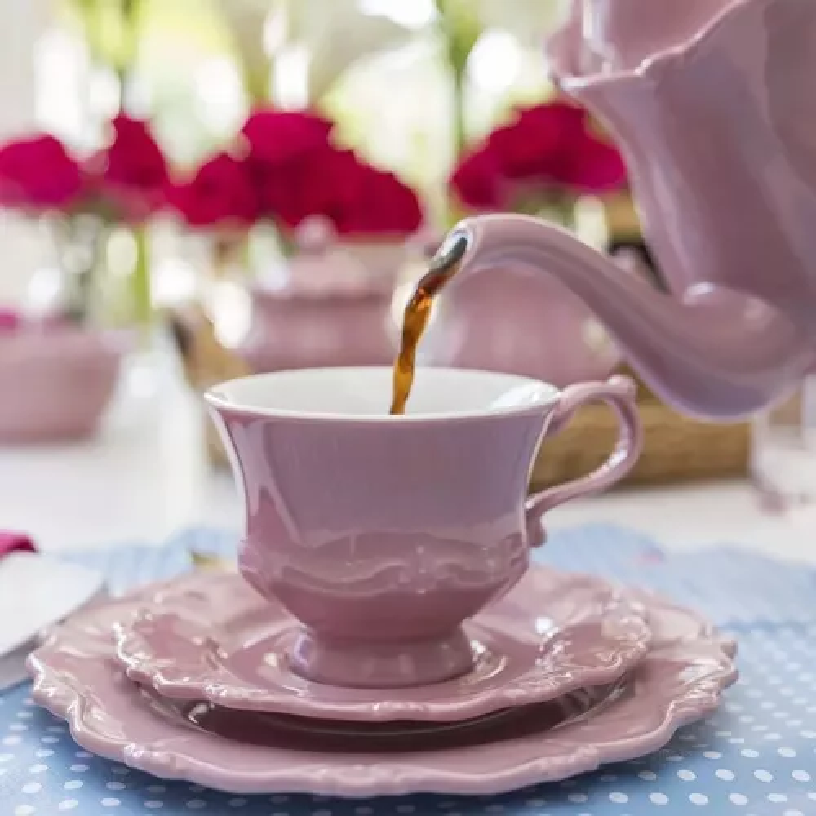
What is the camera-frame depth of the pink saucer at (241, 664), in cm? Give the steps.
Opposite edges: (31, 686), (734, 678)
Actual size across the line of sight ≈ 18.3 cm
Apparent size = √((734 − 31)² + (686 − 678)²) = 703 px
Focal length ≈ 2190 px
Depth = focal length × actual size / apparent size = 2190 × 18.3 / 703 = 57.0 cm
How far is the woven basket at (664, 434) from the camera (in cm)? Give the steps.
Opposite edges: (542, 442), (750, 427)
Actual size across the line of sight ≈ 9.4 cm
Apparent size = √((750 − 542)² + (442 − 427)²) = 209 px
Depth = focal length × actual size / apparent size = 2190 × 9.4 / 209 = 98.5 cm
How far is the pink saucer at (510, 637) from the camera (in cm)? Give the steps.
Opposite edges: (115, 650), (652, 640)
Actual size across the line of sight ≈ 15.5 cm
Apparent size = √((652 − 115)² + (650 − 640)²) = 537 px
Depth = focal length × actual size / apparent size = 2190 × 15.5 / 537 = 63.2 cm
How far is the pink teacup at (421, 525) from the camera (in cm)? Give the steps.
Opposite edges: (205, 400), (635, 400)
Actual size across the line of sight ≈ 11.9 cm
Apparent size = 635 − 205 = 430 px
Depth = focal length × actual size / apparent size = 2190 × 11.9 / 430 = 60.6 cm
